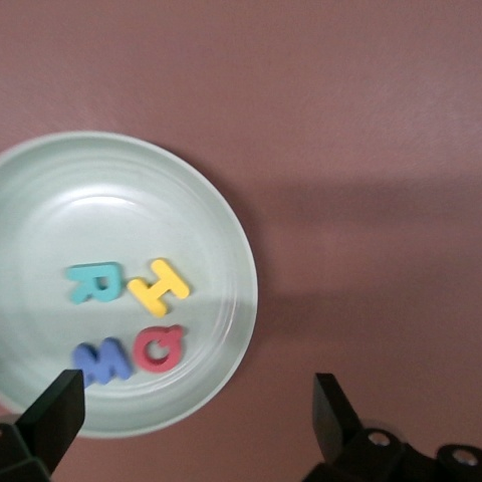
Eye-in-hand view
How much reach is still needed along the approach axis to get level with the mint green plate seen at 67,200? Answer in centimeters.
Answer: 10 centimeters
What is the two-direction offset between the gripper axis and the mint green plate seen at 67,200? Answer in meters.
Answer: 0.09 meters to the left, 0.08 meters up
